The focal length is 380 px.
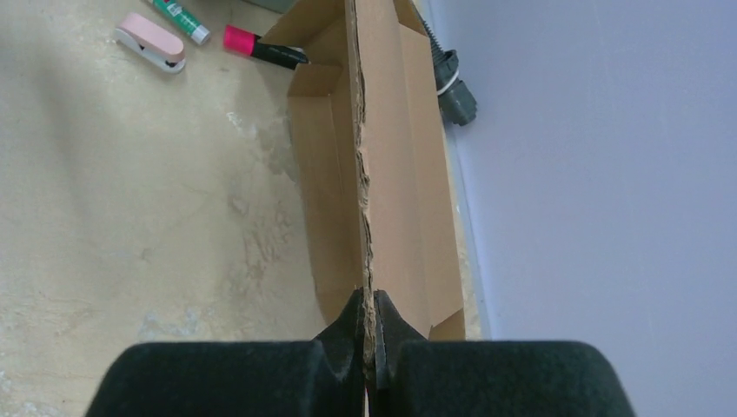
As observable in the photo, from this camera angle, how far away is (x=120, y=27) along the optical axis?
1.220ft

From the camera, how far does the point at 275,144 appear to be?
0.473 metres

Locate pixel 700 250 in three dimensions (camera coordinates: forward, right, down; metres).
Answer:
(0.399, 0.349, 0.041)

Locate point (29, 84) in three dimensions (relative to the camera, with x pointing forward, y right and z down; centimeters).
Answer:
(35.3, -32.8, -12.1)

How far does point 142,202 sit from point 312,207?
0.186 metres

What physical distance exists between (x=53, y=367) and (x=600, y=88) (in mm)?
655

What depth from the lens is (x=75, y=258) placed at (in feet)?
1.182

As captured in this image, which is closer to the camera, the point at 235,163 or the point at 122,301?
the point at 122,301

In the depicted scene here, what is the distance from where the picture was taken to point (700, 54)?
376 mm

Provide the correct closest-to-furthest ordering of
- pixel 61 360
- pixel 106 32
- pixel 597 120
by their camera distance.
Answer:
1. pixel 61 360
2. pixel 106 32
3. pixel 597 120

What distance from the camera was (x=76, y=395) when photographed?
1.156ft

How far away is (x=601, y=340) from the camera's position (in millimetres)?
500

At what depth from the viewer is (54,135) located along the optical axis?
1.179 ft

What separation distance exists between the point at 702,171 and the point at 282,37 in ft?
1.544

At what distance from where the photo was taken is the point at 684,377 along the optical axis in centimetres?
42.8

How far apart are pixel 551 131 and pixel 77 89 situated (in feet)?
1.830

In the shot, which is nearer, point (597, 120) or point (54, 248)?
point (54, 248)
